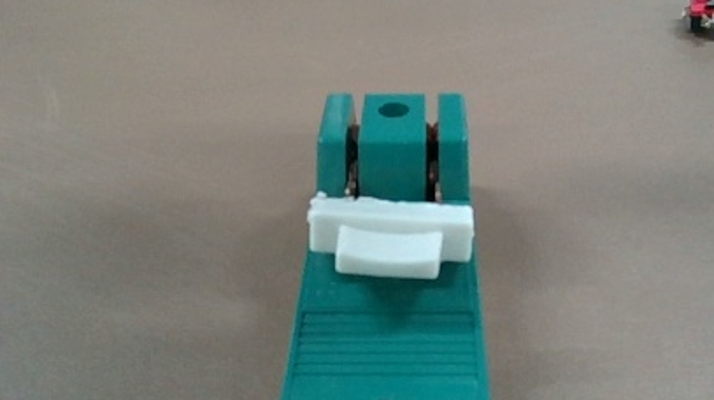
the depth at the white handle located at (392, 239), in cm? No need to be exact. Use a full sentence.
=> The white handle located at (392, 239) appears at a camera distance of 15 cm.
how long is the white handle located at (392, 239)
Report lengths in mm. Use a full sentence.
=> The estimated length of the white handle located at (392, 239) is 37 mm.
